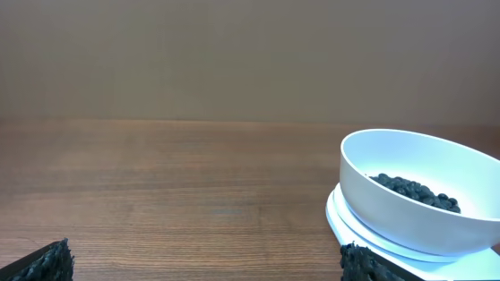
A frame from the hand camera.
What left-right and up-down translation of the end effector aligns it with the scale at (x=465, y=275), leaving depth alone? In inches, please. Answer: Translate 9.3 inches to the right and 5.7 inches down.
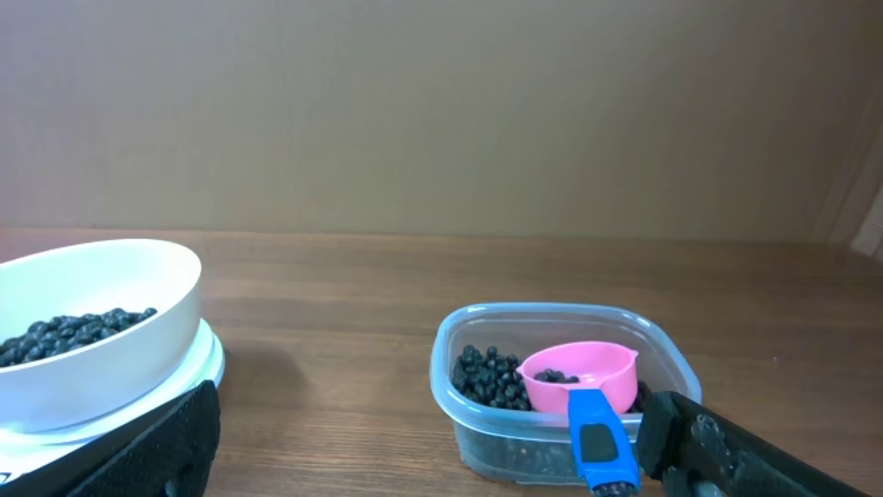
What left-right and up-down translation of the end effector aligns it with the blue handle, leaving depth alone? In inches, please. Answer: Translate 2.9 inches to the right and 3.7 inches down.
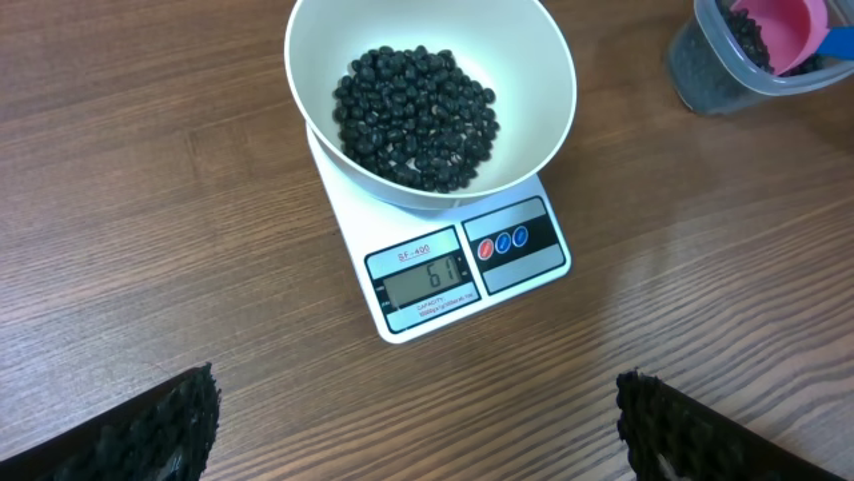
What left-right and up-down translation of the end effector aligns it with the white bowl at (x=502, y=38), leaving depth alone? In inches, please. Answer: Translate 2.0 inches to the right and 2.6 inches up.
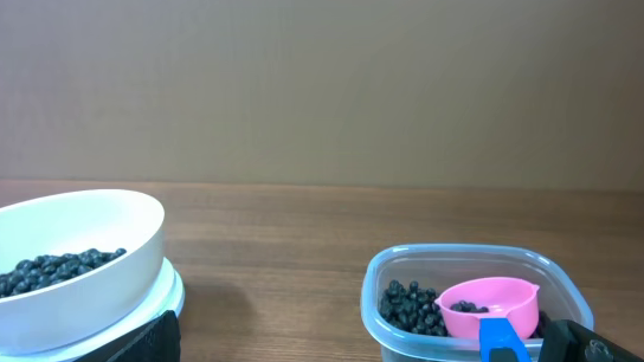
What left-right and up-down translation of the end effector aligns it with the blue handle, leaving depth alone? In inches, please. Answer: Translate 2.9 inches to the right and 3.7 inches down.
